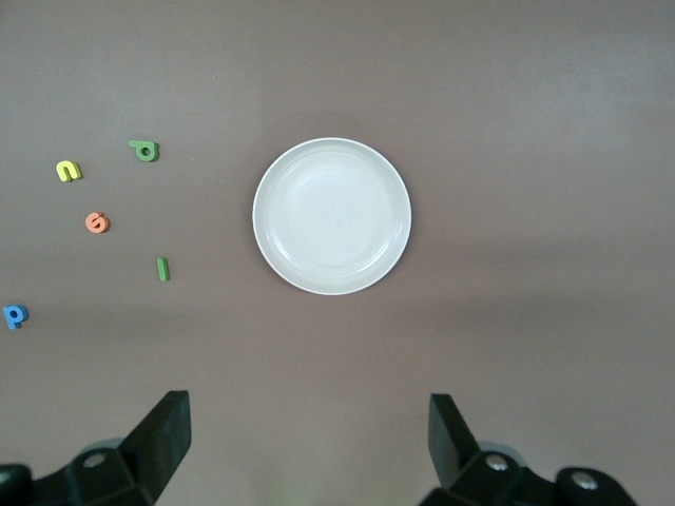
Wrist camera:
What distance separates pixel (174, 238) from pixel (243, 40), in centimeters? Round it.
approx. 26 cm

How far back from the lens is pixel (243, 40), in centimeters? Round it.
approx. 49 cm

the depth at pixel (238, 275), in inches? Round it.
approx. 22 in

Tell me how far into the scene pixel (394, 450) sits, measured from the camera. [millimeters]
approx. 613 mm

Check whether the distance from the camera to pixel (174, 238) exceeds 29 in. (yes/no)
no

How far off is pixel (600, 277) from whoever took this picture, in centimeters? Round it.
approx. 55 cm

